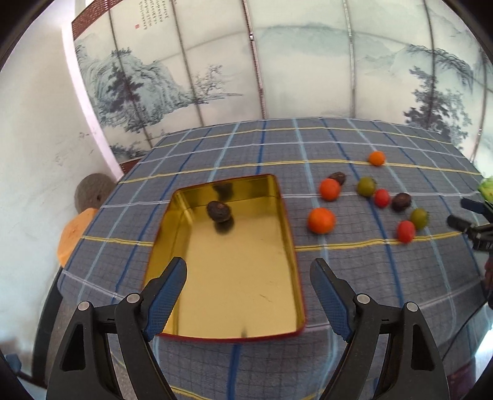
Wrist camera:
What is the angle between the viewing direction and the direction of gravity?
49 degrees.
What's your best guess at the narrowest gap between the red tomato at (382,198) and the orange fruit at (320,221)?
95 millimetres.
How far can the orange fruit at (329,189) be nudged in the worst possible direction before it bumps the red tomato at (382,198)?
65 millimetres.
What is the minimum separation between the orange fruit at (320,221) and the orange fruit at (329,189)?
47 millimetres.
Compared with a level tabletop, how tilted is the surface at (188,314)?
1 degree.
